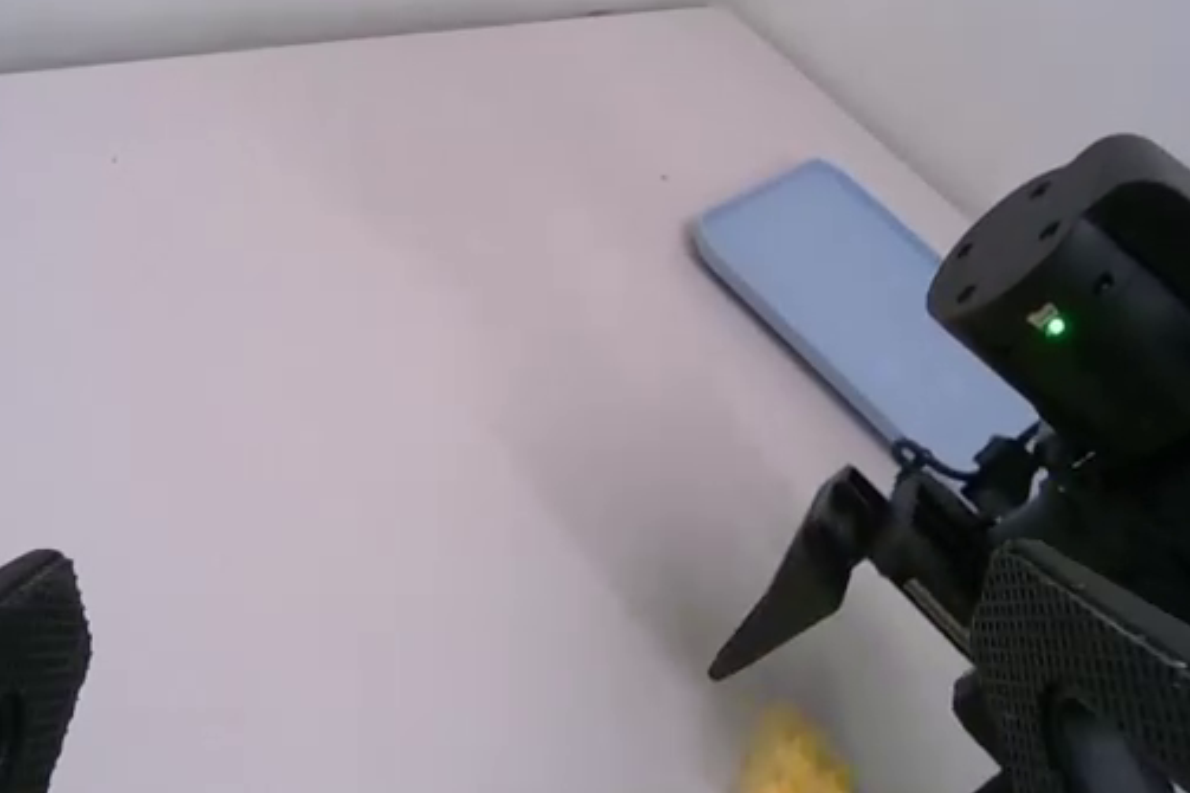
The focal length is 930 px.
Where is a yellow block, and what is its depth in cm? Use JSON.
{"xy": [793, 770], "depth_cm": 31.7}
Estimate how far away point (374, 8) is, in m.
0.573
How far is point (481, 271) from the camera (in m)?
0.455
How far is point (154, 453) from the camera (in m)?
0.301
